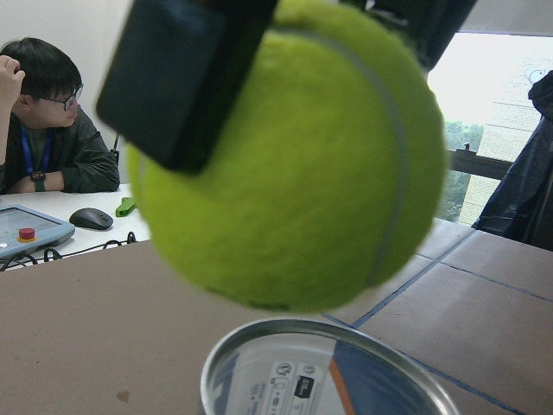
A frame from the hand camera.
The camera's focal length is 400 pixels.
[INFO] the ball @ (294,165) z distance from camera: 8.0 centimeters
